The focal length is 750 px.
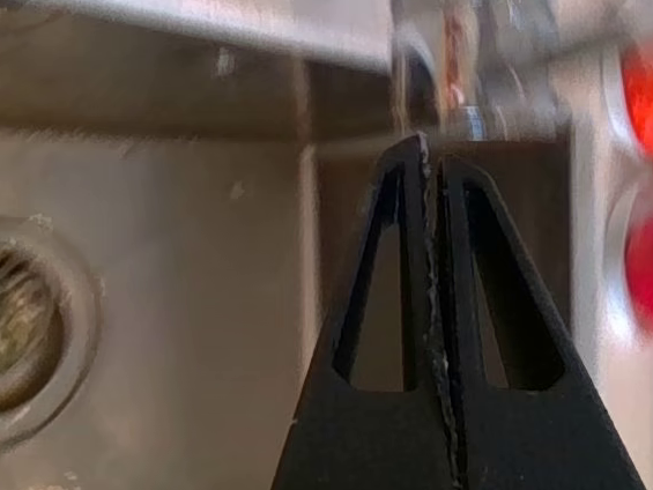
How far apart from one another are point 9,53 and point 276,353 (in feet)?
1.120

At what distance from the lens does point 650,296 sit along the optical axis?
0.450 meters

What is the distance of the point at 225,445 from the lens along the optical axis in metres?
0.496

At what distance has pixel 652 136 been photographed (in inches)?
17.71

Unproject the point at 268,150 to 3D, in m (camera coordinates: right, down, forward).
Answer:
(-0.039, -0.065, 0.518)

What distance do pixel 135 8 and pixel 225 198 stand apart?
1.019ft

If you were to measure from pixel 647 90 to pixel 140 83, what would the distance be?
309 millimetres

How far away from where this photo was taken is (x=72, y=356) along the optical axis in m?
0.410

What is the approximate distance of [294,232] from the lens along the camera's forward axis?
0.542m

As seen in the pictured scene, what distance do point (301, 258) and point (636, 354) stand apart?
237mm

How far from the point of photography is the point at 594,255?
0.447 m

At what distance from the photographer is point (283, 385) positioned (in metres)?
0.537

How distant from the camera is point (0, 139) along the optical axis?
0.371m

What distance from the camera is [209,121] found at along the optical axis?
404 millimetres

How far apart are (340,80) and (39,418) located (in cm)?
24.0

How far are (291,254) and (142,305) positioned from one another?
0.130 meters

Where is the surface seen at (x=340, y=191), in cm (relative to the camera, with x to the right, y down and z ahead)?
(1.0, -3.8, 53.3)

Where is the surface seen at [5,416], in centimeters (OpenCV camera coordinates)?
(-16.0, 8.5, 38.3)
